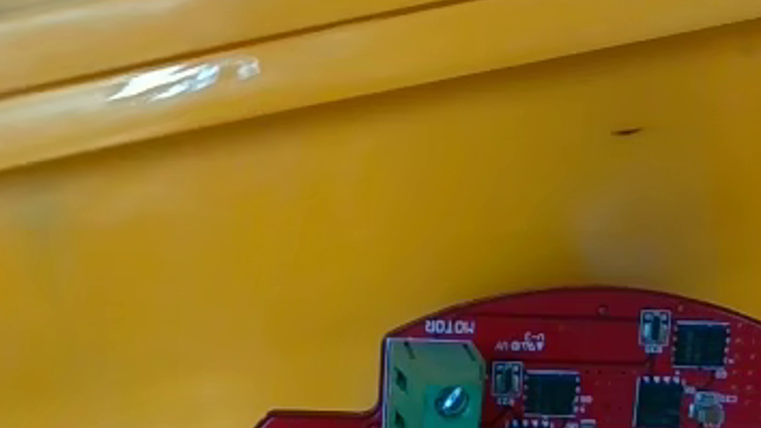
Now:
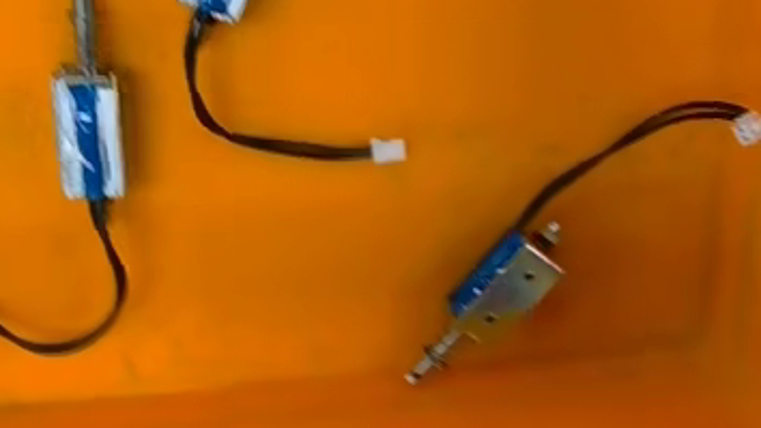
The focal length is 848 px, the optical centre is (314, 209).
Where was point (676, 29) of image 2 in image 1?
out of view
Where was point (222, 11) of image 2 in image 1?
out of view
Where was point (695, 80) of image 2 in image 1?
out of view
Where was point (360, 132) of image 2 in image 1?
out of view
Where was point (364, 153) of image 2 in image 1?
out of view
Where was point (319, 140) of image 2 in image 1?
out of view
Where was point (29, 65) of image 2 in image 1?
out of view
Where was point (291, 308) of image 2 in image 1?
out of view
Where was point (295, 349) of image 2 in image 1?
out of view
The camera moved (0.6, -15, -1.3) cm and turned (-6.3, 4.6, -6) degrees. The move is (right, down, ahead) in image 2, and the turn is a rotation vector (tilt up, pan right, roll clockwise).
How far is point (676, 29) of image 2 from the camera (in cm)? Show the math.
In image 1: out of view, so can't triangulate
Depth ≈ 20.7 cm
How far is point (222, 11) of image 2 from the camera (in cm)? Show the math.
In image 1: out of view, so can't triangulate
Depth ≈ 18.6 cm
